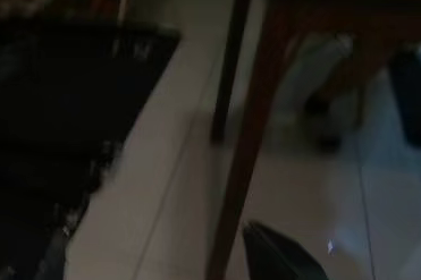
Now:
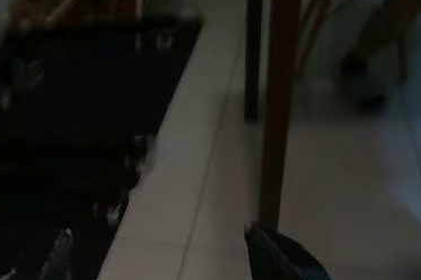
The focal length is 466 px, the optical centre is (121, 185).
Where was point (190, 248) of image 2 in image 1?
[143, 260]
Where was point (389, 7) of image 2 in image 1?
[357, 57]
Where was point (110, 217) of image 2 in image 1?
[70, 218]
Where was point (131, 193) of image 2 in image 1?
[91, 197]
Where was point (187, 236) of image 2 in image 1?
[143, 248]
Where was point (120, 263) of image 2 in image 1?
[74, 267]
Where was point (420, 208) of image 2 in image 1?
[359, 248]
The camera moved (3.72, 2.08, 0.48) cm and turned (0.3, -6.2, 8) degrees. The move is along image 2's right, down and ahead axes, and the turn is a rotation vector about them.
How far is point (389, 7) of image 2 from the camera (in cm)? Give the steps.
In image 1: (357, 57)
Lens distortion: small
Corrected for the turn = (357, 57) rotated by (-0.3, 6.2, -8) degrees = (402, 15)
Parallax in x = 402 - 389 = 13 px
Pixels from centre = 402 - 121 = 281 px
Depth = (focal length * move right - pixels from centre * move ahead) / parallax = (466 * 3.72 - 281 * 0.48) / 13 = (1733.52 - 134.88) / 13 = 1598.64 / 13 = 123.0 cm
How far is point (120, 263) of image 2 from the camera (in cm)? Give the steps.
In image 1: (74, 267)
Lens distortion: small
Corrected for the turn = (74, 267) rotated by (-0.3, 6.2, -8) degrees = (136, 271)
Parallax in x = 136 - 120 = 16 px
Pixels from centre = 136 - 121 = 15 px
Depth = (focal length * move right - pixels from centre * move ahead) / parallax = (466 * 3.72 - 15 * 0.48) / 16 = (1733.52 - 7.2) / 16 = 1726.32 / 16 = 107.9 cm
